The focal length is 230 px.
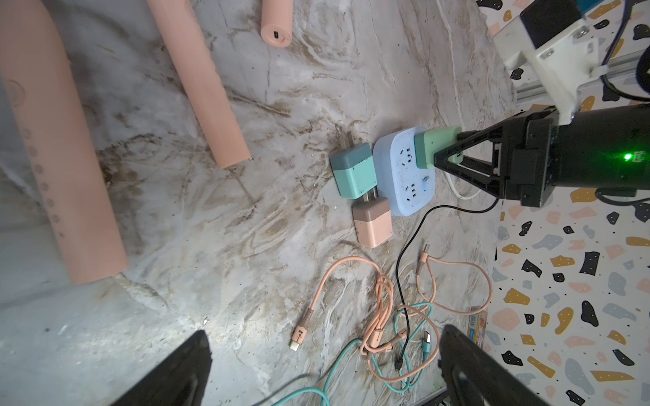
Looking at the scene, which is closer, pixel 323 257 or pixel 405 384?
pixel 323 257

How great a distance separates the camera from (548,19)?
166mm

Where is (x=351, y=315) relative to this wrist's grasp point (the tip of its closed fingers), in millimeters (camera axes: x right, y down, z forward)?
(37, 68, 181)

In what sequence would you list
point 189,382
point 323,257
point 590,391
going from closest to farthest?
point 189,382 < point 323,257 < point 590,391

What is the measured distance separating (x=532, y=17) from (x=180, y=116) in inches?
10.51

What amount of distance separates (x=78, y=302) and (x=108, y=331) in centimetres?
2.4

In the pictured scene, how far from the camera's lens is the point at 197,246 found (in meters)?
0.17

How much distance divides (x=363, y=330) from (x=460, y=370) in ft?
0.76

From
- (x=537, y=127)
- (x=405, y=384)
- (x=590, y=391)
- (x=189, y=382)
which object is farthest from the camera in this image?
(x=590, y=391)

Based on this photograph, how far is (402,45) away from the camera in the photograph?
30.4 cm

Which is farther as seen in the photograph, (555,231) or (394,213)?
(555,231)

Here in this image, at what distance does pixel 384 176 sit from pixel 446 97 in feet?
0.75

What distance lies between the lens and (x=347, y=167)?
0.733 feet

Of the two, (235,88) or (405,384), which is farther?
(405,384)

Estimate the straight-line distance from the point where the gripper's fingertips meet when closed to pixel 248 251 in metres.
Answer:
0.12

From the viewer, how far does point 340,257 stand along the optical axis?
260 mm

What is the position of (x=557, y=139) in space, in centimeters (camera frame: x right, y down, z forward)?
(18.7, -5.3, 18.0)

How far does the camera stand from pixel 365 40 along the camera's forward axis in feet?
0.86

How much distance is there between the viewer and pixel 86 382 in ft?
0.45

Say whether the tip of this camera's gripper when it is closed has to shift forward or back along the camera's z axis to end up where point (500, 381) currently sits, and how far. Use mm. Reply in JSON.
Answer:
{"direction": "back", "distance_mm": 32}

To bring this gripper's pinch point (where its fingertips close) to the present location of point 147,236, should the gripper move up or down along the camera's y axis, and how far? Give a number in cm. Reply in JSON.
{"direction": "up", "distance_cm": 3.5}

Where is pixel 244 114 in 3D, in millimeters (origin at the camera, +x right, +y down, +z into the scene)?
(-62, -73, 183)

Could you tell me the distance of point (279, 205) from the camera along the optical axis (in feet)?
0.68

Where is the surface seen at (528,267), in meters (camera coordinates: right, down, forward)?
(0.552, 0.139, 0.607)

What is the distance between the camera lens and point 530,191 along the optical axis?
18.5cm

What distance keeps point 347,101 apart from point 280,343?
0.24m

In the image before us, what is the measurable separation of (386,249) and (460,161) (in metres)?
0.13
